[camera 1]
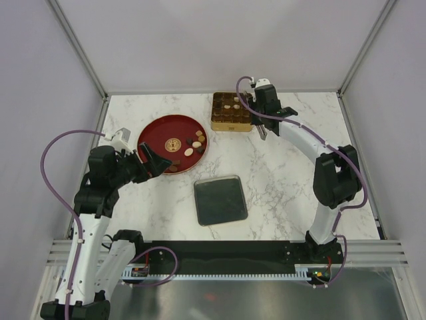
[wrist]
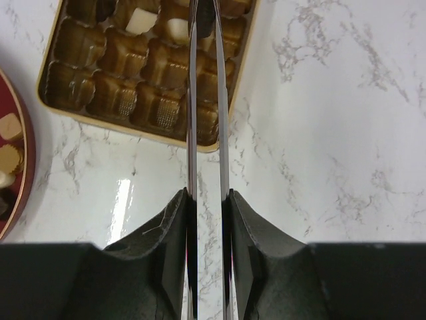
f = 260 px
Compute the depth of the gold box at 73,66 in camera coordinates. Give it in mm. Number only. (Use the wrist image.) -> 252
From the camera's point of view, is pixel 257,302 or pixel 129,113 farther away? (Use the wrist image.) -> pixel 129,113
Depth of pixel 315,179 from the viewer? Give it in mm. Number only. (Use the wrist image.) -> 291
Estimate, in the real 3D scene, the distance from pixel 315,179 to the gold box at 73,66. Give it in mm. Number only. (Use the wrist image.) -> 278
